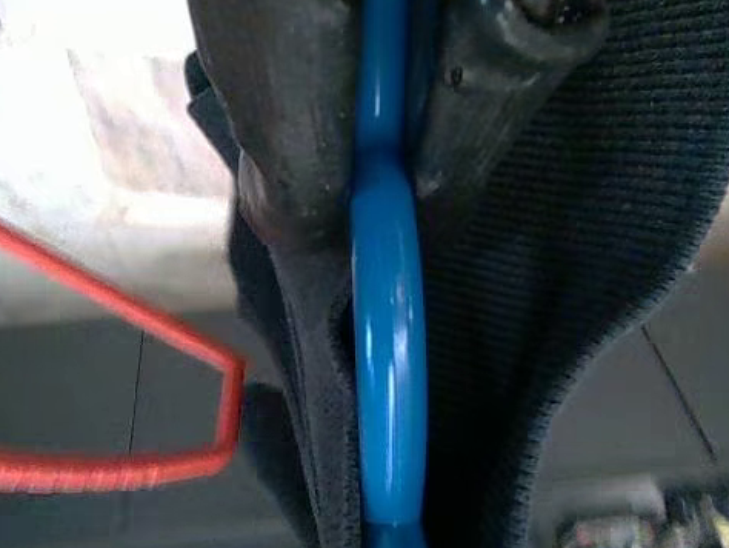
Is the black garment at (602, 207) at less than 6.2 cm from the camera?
Nope

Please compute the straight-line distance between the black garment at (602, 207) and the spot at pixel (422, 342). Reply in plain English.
roughly 3.9 cm

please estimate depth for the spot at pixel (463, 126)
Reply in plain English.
That's 6.6 cm.

